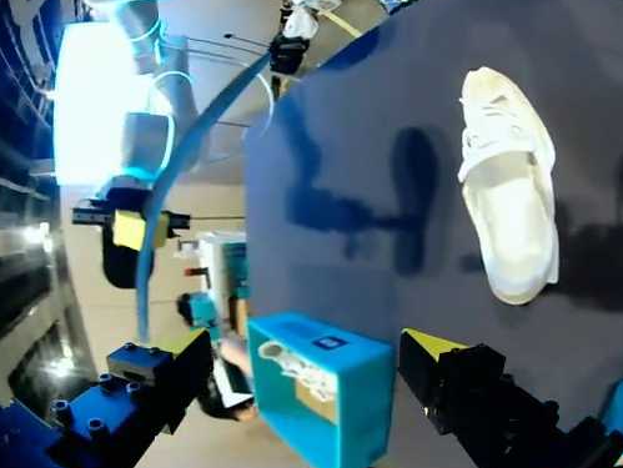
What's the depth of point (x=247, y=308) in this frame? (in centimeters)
183.9

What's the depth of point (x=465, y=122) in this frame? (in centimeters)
31.4

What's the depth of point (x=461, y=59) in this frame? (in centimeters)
29.4

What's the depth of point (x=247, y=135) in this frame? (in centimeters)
96.3

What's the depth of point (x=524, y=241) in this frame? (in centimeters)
21.0

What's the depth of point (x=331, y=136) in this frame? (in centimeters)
56.2

